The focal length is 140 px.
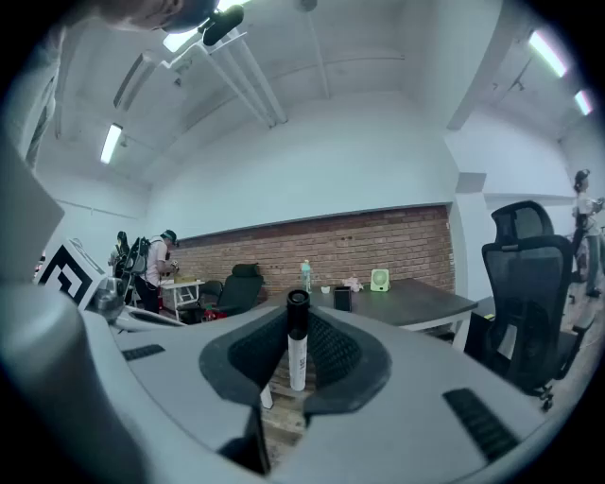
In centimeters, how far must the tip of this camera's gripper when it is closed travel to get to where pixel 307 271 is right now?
105.9

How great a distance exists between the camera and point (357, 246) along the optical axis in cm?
131.8

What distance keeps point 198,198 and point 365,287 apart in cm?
251.0

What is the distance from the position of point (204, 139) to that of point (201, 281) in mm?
2426

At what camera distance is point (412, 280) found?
1.051 metres

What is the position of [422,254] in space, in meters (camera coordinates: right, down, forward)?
(1.145, 0.153, 1.118)

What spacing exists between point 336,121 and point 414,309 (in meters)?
1.920

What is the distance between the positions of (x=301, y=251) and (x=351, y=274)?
21.69 inches

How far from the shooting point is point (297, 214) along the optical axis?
1393mm

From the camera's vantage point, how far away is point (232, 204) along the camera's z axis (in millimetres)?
1667

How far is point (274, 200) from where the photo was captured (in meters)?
1.488

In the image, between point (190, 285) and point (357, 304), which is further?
point (190, 285)

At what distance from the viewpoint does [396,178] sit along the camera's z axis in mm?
1137

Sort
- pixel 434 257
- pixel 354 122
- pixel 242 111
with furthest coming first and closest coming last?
pixel 242 111 → pixel 354 122 → pixel 434 257

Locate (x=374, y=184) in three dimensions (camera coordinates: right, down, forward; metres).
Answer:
(0.681, -0.501, 1.197)

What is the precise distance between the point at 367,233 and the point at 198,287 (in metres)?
2.294

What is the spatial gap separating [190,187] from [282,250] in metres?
2.053

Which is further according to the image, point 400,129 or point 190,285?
point 190,285

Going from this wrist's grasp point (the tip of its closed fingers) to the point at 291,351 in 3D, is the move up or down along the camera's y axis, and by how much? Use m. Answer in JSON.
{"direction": "down", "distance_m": 0.043}

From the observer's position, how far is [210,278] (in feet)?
6.044

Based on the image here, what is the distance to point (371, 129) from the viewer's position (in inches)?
49.14

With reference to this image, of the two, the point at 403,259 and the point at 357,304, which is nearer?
the point at 357,304

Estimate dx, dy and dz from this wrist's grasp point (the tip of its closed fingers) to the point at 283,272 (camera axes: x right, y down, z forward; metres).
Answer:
(-0.191, 0.315, 1.407)

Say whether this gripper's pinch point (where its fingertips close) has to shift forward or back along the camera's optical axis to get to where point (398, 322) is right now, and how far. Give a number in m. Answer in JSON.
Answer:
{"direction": "forward", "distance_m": 0.368}

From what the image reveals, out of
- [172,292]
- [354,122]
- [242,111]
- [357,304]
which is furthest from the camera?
[242,111]

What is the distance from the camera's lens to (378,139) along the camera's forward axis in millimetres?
1218

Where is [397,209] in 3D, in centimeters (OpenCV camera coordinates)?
(94.0, -28.7, 123.3)
